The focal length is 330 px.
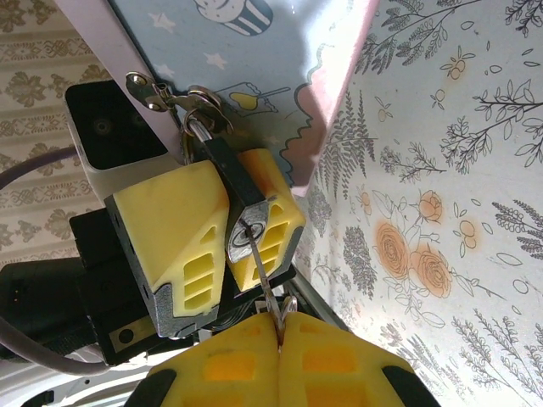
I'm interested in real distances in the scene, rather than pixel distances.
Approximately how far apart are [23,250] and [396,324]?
0.778 meters

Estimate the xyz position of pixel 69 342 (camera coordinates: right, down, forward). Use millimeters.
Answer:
(-119, 81, 191)

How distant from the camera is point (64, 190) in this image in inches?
27.65

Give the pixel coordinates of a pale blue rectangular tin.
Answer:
[254, 69]

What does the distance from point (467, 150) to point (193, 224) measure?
0.124m

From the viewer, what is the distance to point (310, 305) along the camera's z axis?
1.545 feet

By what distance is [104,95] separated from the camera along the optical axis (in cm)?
15.9

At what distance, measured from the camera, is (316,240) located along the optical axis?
39.0 cm

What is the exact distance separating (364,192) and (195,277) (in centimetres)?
17.4

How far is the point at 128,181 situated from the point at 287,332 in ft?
0.408

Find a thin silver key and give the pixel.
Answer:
[265,284]

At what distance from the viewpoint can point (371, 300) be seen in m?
0.273

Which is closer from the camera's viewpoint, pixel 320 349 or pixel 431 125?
pixel 320 349

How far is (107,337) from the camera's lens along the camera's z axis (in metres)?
0.143

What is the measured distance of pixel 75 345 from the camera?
19.3 centimetres

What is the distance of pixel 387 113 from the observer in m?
0.201

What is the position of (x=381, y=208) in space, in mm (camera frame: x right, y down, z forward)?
(74, 3, 229)

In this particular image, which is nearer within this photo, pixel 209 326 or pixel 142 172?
pixel 209 326

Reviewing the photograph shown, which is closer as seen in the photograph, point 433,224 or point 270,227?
point 270,227
